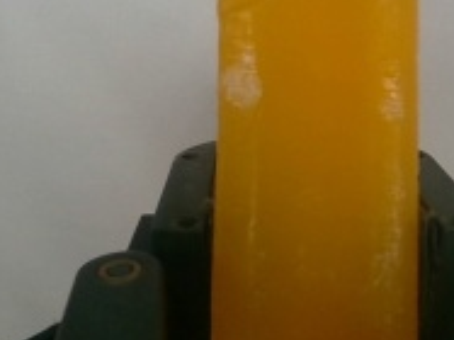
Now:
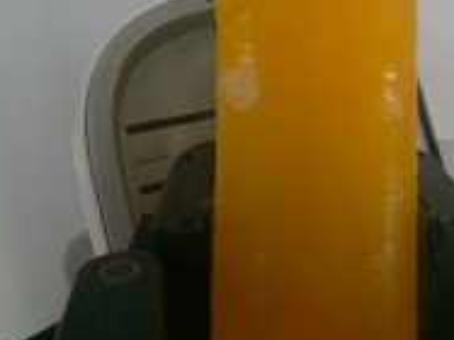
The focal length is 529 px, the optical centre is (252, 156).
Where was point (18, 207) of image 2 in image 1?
out of view
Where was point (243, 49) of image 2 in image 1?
moved
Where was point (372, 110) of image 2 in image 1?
moved
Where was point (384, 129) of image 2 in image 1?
moved
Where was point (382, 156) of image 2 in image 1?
moved
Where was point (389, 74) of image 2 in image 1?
moved
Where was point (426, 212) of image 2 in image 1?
on the gripper
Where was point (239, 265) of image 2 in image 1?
moved
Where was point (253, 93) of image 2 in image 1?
moved
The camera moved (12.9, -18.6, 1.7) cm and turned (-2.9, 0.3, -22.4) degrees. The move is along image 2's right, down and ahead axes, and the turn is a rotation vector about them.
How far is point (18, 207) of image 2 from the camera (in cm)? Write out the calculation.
Same point in image 1: out of view, so can't triangulate
Depth by eye: about 17.7 cm
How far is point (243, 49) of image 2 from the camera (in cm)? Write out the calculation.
Same point in image 1: it moved, so can't triangulate
Depth by eye: about 7.7 cm
